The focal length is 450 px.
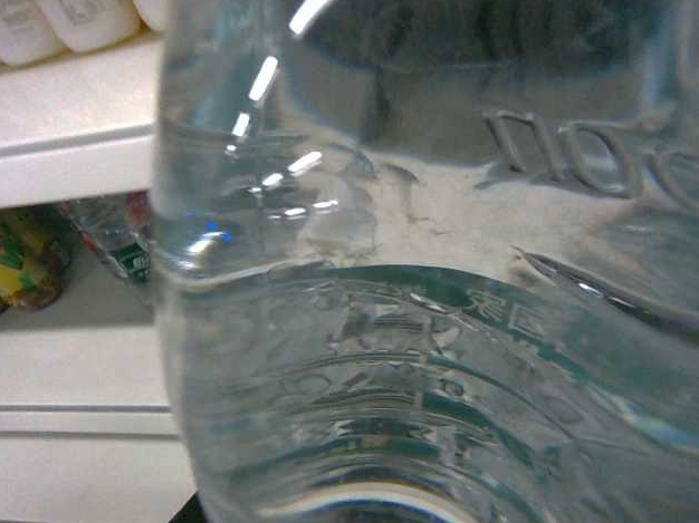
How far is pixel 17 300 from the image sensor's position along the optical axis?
0.587 meters

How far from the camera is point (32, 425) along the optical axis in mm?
493

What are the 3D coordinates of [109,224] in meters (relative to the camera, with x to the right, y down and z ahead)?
(-0.246, -0.038, 0.461)

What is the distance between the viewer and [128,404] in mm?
462

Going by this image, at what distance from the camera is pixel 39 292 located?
596 millimetres

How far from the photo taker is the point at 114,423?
46.6 cm

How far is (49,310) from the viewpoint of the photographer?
1.988 feet

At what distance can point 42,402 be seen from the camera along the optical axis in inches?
19.22

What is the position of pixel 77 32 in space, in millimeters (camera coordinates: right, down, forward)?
(-213, -179, 354)

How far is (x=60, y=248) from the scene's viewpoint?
654 mm

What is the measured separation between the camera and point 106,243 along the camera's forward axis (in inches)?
18.71
